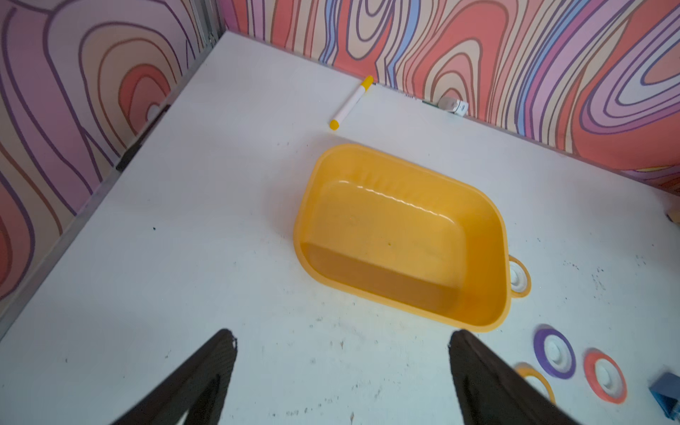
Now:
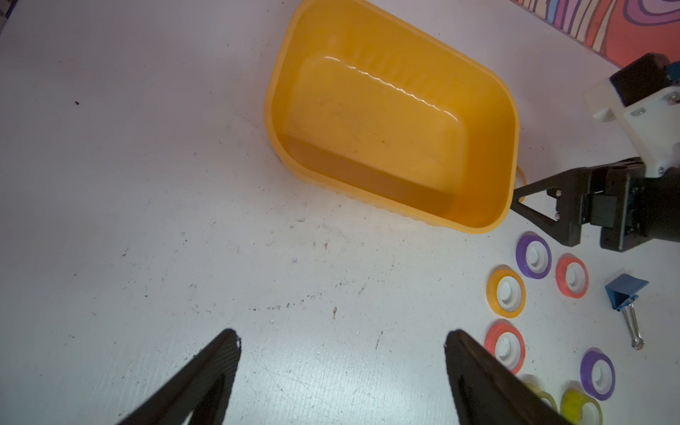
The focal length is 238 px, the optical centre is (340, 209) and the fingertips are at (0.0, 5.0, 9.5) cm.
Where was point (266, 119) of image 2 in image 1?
[294, 232]
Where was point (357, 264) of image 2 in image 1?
[372, 364]
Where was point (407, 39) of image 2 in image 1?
[401, 168]
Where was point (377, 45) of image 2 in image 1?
[379, 172]
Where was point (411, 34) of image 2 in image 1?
[404, 165]
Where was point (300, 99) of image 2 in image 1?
[319, 213]
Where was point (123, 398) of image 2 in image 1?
out of view
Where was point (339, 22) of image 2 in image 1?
[349, 160]
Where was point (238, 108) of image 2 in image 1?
[271, 223]
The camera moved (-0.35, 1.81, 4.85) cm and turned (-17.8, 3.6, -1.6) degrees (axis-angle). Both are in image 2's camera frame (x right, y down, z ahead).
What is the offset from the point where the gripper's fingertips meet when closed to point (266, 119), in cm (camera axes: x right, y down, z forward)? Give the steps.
Same point in image 1: (294, 232)
Lens distortion: small, but non-square pixels can throw off triangulation
Depth ≈ 18.2 cm
Right of the camera ≈ -5.6 cm
Down from the camera ≈ -6.4 cm
Offset = (right, down, depth) - fingertips = (-5.6, -6.4, 18.2) - (0.0, 5.0, 9.5) = (-5.6, -11.4, 8.7) cm
Between the fingers? no
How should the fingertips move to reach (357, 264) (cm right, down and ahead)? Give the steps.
Same point in image 1: (372, 364)
Lens distortion: small, but non-square pixels can throw off triangulation
Depth ≈ 25.2 cm
Right of the camera ≈ 1.8 cm
Down from the camera ≈ 5.5 cm
Offset = (right, down, depth) - fingertips = (1.8, 5.5, 25.2) - (0.0, 5.0, 9.5) = (1.8, 0.5, 15.7) cm
Between the fingers? no
